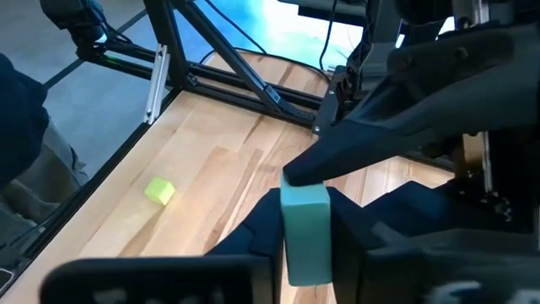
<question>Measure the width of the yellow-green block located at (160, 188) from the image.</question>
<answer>3.9 centimeters.</answer>
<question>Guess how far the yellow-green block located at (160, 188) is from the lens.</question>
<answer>43.0 centimeters.</answer>
